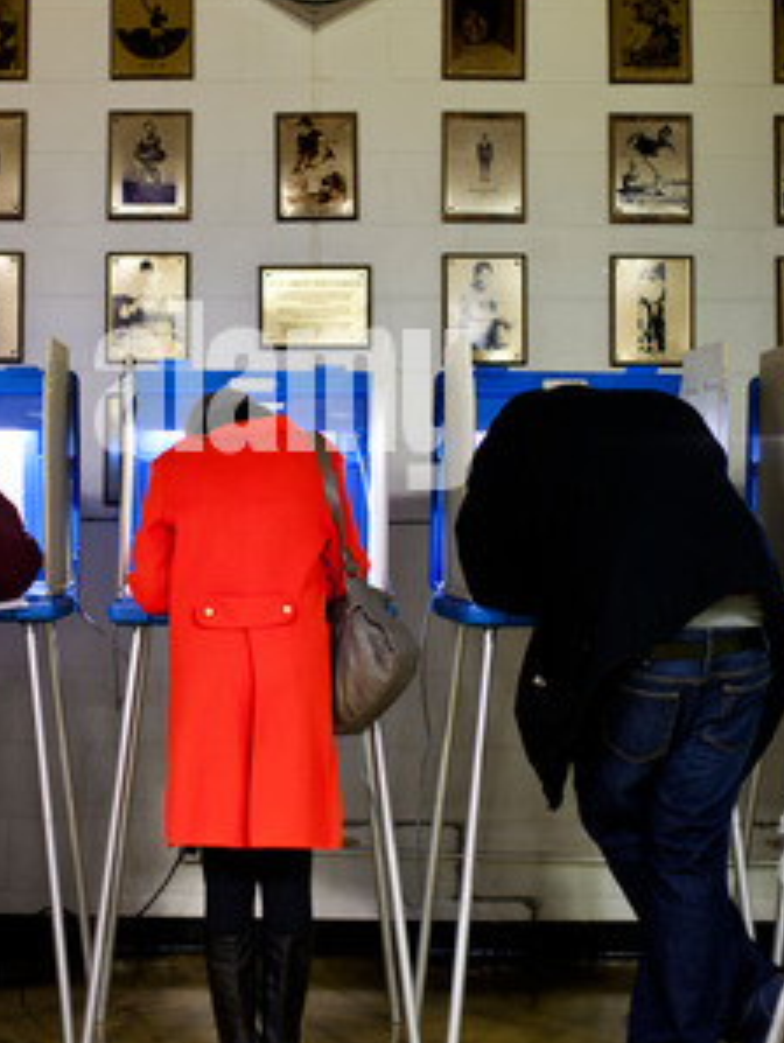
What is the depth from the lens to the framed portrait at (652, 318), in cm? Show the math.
Opposite edges: (652, 256), (652, 365)
True size parallel to the image plane ~ 29.6 cm
Apparent size = 365 - 256 = 109 px
Focal length ~ 1700 px
Depth = focal length * true size / apparent size = 1700 * 29.6 / 109 = 461.7 cm
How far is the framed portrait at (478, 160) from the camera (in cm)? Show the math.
Opposite edges: (484, 112), (484, 222)
True size parallel to the image plane ~ 29.9 cm
Apparent size = 222 - 112 = 110 px
Depth = focal length * true size / apparent size = 1700 * 29.9 / 110 = 462.1 cm
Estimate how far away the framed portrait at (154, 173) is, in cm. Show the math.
Opposite edges: (149, 111), (149, 221)
True size parallel to the image plane ~ 29.9 cm
Apparent size = 221 - 111 = 110 px
Depth = focal length * true size / apparent size = 1700 * 29.9 / 110 = 462.1 cm
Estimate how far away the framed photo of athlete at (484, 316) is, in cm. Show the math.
Opposite edges: (484, 254), (484, 364)
True size parallel to the image plane ~ 29.8 cm
Apparent size = 364 - 254 = 110 px
Depth = focal length * true size / apparent size = 1700 * 29.8 / 110 = 460.5 cm
